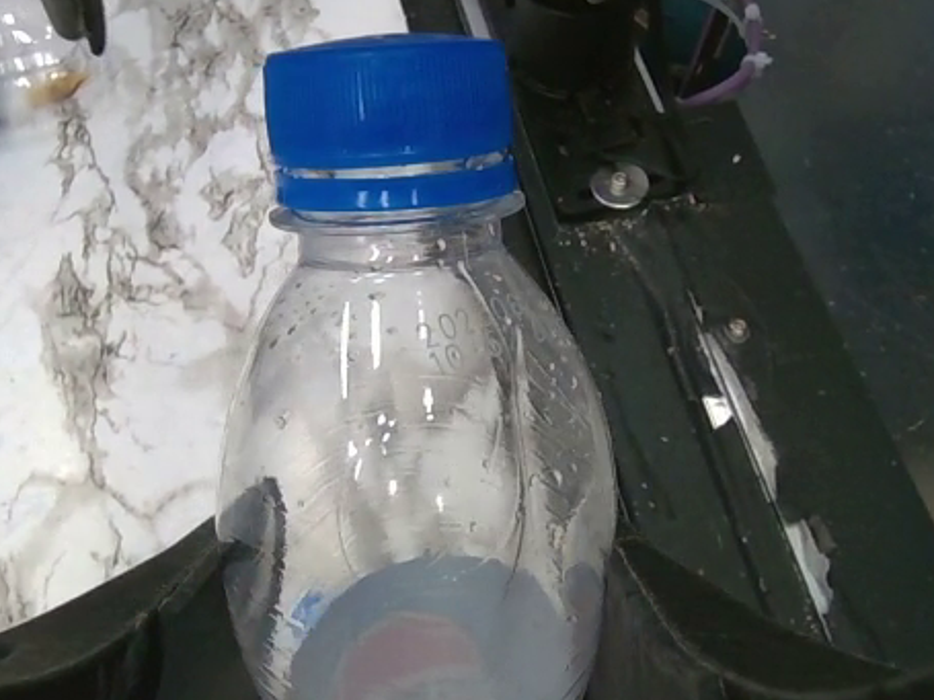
> What would you say the width of the blue cap is? Report lengths in cm.
Approx. 1.8 centimetres
